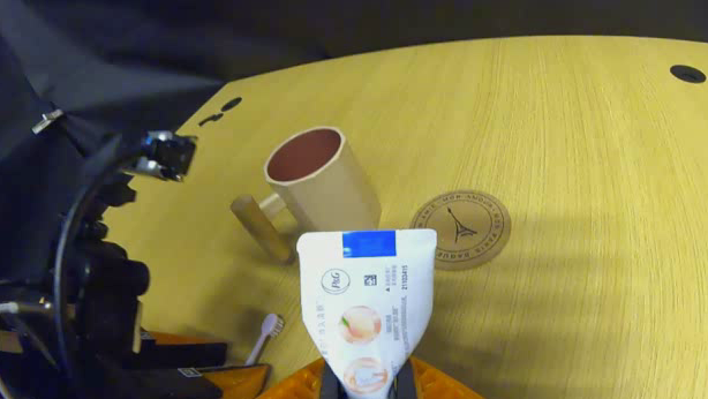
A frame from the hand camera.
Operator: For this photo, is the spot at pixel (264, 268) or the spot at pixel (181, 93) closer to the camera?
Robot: spot at pixel (264, 268)
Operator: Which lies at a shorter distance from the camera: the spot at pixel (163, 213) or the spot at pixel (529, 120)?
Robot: spot at pixel (529, 120)
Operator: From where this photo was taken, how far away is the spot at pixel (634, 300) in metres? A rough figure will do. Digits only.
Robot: 0.19
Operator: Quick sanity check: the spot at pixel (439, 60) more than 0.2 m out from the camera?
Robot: yes
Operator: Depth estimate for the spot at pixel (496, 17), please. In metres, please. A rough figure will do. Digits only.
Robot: 0.50
